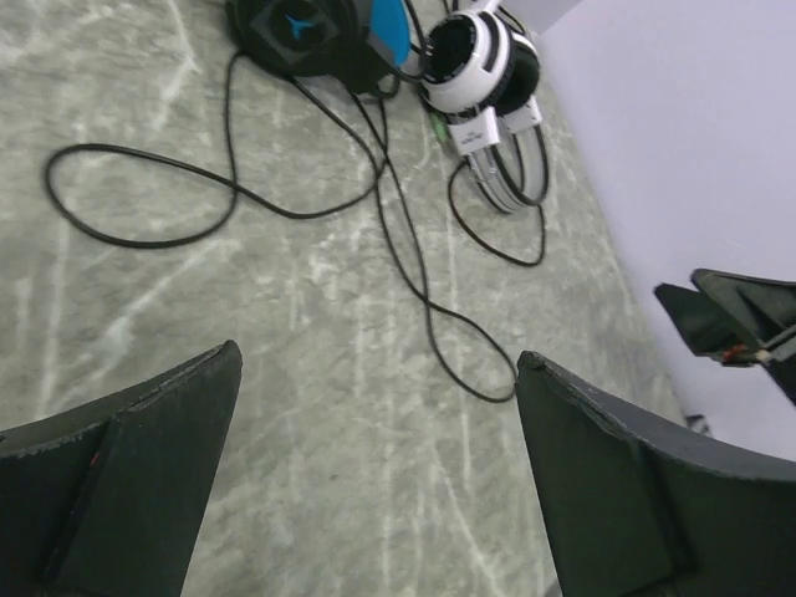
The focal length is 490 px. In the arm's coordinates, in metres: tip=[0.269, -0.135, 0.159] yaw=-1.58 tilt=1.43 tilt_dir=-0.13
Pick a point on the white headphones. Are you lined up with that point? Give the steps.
White headphones: at (481, 65)
Where the gripper would land if lowered vertically: (193, 438)
Gap right in the picture ~ 0.155 m
Gap up in the picture ~ 0.348 m
Picture right, in the arm's axes = (cos(yaw), sin(yaw)) = (cos(-1.58), sin(-1.58)) = (-0.009, -1.000)
Picture up, in the arm's axes = (-sin(yaw), cos(yaw)) = (1.000, -0.009)
Move = gap right * picture right + gap up * picture up = 0.155 * (-0.009, -1.000) + 0.348 * (1.000, -0.009) = (0.347, -0.158) m
Goal = tip + move = (0.269, -0.135) + (0.347, -0.158) = (0.616, -0.293) m
Distance to move = sqrt(0.347**2 + (-0.158)**2) = 0.381 m
Lined up (within 0.02 m)? 0.381 >= 0.02, so no
